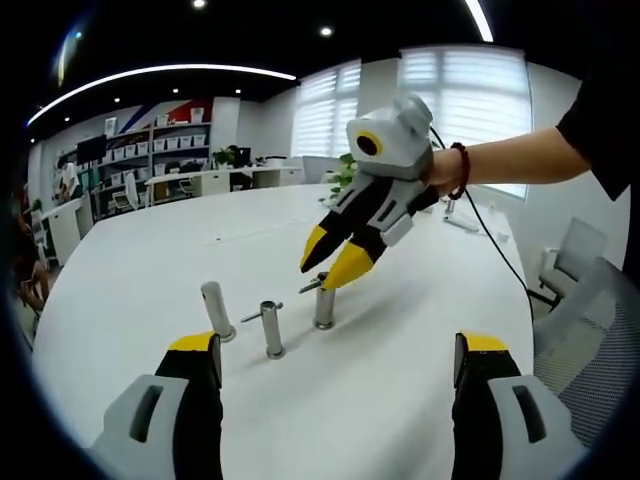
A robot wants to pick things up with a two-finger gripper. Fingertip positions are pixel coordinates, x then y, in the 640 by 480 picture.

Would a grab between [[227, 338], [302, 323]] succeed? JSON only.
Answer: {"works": true}

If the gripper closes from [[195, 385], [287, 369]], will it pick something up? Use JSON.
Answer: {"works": false, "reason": "misses"}

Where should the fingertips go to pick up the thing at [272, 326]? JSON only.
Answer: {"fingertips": [[260, 350], [278, 314]]}

